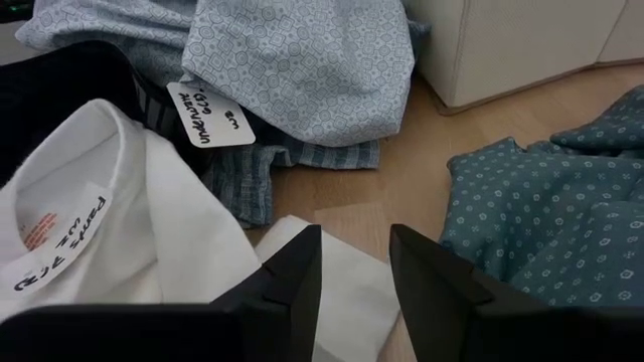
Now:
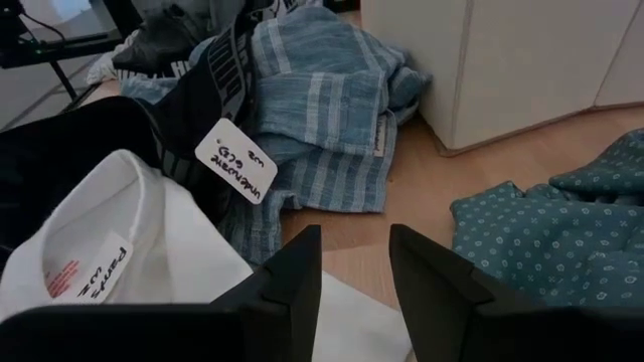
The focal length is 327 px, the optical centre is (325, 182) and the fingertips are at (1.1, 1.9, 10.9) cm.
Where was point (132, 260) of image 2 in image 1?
[112, 209]
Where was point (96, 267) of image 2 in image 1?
[74, 219]
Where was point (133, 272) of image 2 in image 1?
[113, 220]
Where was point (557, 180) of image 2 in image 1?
[559, 137]
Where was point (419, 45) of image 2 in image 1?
out of view
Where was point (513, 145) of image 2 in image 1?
[513, 102]
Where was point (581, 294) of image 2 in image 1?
[582, 242]
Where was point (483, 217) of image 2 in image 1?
[482, 172]
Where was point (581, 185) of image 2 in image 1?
[584, 140]
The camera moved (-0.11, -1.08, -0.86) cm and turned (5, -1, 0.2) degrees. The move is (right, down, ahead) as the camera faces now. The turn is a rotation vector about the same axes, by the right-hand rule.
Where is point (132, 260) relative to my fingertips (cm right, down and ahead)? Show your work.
Same point in image 1: (112, 209)
Lens distortion: small
Corrected for the turn = (112, 209) rotated by (-5, 1, -0.2) degrees = (118, 238)
Disparity in y = 238 - 260 = -22 px
Pixels from centre = 238 - 182 = 56 px
Depth = (focal length * move down - pixels from centre * move ahead) / disparity = (327 * (-1.08) - 56 * (-0.86)) / (-22) = (-353.16 - (-48.16)) / (-22) = -305 / (-22) = 13.9 cm
Right of the camera = (x - centre x) * depth / focal length = (132 - 325) * 13.9 / 327 = -8.2 cm
Down from the camera = (y - centre y) * depth / focal length = (260 - 182) * 13.9 / 327 = 3.3 cm
From the fingertips = (right, down, depth) - fingertips = (-8.2, 3.3, 13.9) - (1.1, 1.9, 10.9) = (-9.3, 1.4, 3.0) cm
Would closing now pinch that exact spot? no
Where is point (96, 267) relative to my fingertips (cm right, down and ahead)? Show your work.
Same point in image 1: (74, 219)
Lens distortion: small
Corrected for the turn = (74, 219) rotated by (-5, 1, -0.2) degrees = (80, 248)
Disparity in y = 248 - 267 = -19 px
Pixels from centre = 248 - 182 = 66 px
Depth = (focal length * move down - pixels from centre * move ahead) / disparity = (327 * (-1.08) - 66 * (-0.86)) / (-19) = (-353.16 - (-56.76)) / (-19) = -296.4 / (-19) = 15.6 cm
Right of the camera ~ -11.1 cm
Down from the camera ~ 4.1 cm
From the fingertips = (right, down, depth) - fingertips = (-11.1, 4.1, 15.6) - (1.1, 1.9, 10.9) = (-12.2, 2.2, 4.7) cm
Would closing now pinch that exact spot? no
